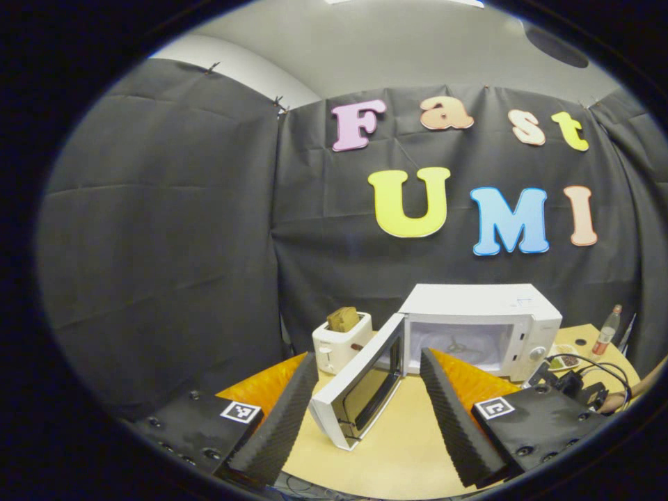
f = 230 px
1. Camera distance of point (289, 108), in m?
1.183 m.
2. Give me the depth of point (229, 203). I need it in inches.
34.3 in.
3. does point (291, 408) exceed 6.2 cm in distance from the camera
Yes.
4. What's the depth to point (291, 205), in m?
1.065 m.
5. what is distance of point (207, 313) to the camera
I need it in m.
0.740 m.
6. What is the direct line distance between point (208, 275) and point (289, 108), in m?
1.248 m.
